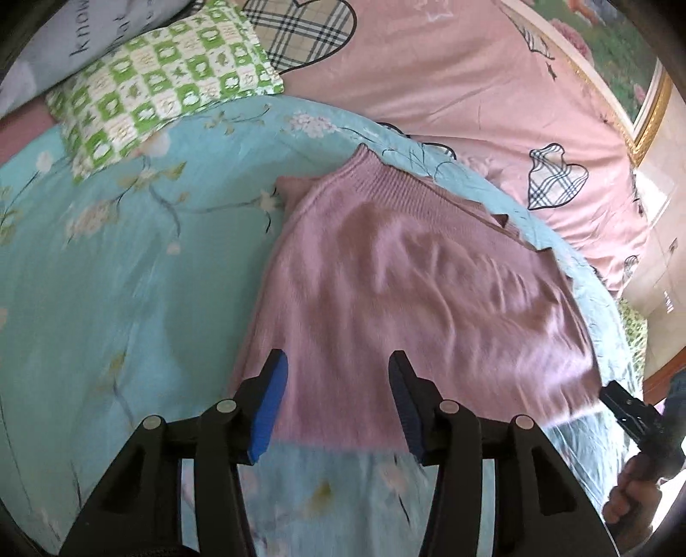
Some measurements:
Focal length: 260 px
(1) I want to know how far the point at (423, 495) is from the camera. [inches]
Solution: 5.0 in
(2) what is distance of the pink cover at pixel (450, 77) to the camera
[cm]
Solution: 31.4 cm
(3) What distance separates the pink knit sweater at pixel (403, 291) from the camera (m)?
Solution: 0.210 m
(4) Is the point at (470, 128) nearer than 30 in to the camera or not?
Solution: yes
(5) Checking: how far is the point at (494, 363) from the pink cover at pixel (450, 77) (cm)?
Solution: 44.9 cm
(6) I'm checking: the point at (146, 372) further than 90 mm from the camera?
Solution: yes
